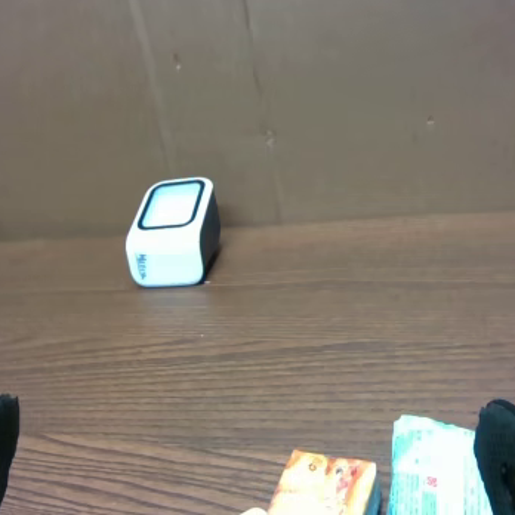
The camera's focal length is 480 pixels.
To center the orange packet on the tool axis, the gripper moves 4cm right and 15cm down.
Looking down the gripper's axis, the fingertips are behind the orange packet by 11cm.
